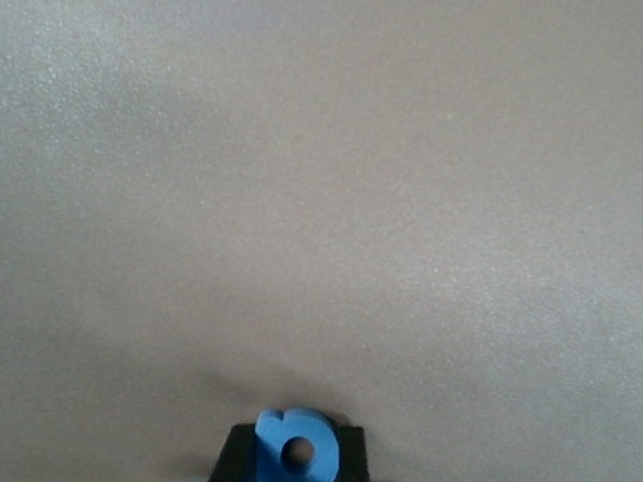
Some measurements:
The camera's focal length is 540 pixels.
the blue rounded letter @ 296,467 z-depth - 15.2 cm
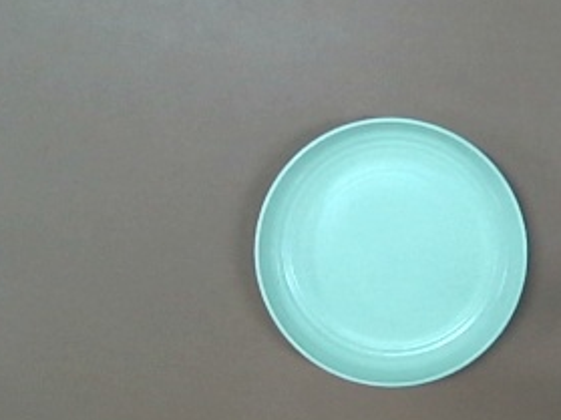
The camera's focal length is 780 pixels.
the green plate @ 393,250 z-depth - 58.2 cm
